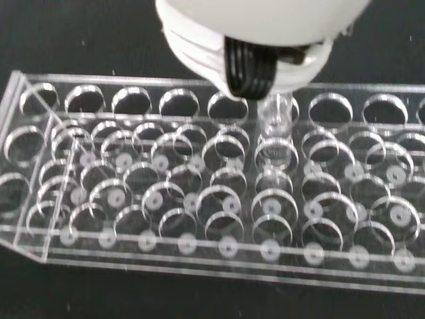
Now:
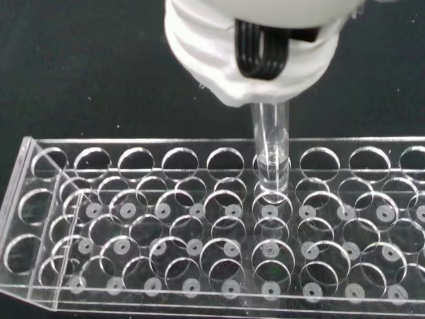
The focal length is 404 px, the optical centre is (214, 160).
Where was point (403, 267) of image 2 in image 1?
[414, 228]
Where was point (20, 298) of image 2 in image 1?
[6, 243]
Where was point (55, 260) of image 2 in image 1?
[45, 208]
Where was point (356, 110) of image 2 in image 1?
[372, 66]
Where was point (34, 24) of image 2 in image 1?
out of view
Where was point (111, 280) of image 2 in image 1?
[104, 231]
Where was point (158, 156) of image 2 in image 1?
[156, 100]
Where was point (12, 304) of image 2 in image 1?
out of view
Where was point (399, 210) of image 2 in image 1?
[412, 171]
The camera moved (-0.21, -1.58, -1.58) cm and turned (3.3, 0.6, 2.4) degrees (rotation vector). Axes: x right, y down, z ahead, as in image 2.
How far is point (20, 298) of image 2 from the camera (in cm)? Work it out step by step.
In image 1: (6, 243)
Lens distortion: small
Corrected for the turn = (6, 243) rotated by (-3.3, -0.6, -2.4) degrees = (2, 277)
Shift in y = 277 - 298 = -21 px
Pixels from centre = 277 - 160 = 117 px
Depth = (focal length · move down - pixels from centre · move ahead) / shift = (404 · (-1.58) - 117 · (-1.58)) / (-21) = (-638.32 - (-184.86)) / (-21) = -453.46 / (-21) = 21.6 cm
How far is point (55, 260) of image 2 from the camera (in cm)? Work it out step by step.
In image 1: (45, 208)
Lens distortion: small
Corrected for the turn = (45, 208) rotated by (-3.3, -0.6, -2.4) degrees = (41, 239)
Shift in y = 239 - 260 = -21 px
Pixels from centre = 239 - 160 = 79 px
Depth = (focal length · move down - pixels from centre · move ahead) / shift = (404 · (-1.58) - 79 · (-1.58)) / (-21) = (-638.32 - (-124.82)) / (-21) = -513.5 / (-21) = 24.5 cm
